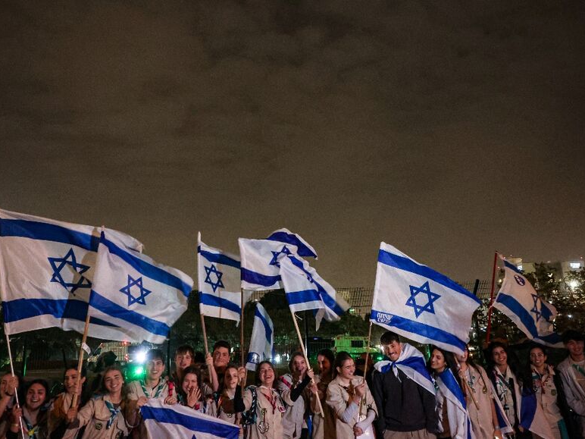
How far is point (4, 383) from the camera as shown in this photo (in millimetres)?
5850

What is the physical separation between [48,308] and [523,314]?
8.10m

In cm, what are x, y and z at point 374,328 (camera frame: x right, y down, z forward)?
(877, 1164, 5135)

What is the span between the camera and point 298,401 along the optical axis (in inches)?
288

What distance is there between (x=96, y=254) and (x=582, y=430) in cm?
814

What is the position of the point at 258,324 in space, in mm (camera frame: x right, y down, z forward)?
(-660, 2027, 9313)

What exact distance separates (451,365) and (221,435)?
3.69m

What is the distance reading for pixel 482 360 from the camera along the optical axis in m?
10.8

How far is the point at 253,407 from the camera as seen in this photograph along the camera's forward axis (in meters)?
6.66

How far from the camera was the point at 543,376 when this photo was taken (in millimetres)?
8048

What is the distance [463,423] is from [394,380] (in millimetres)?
1178

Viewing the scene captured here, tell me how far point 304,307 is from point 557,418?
4537 mm

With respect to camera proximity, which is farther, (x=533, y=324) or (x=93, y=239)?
(x=533, y=324)

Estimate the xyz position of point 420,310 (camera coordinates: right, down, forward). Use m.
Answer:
(1.99, 1.42, 7.50)

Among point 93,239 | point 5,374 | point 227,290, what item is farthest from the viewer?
point 227,290

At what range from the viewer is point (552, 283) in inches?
972

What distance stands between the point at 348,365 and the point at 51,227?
4643 millimetres

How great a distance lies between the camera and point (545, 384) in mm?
7994

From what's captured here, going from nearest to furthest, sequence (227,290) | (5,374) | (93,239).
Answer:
(5,374)
(93,239)
(227,290)

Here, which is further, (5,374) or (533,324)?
(533,324)

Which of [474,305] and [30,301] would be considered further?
[474,305]

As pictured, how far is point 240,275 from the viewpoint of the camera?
8679 millimetres

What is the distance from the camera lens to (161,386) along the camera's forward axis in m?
6.53
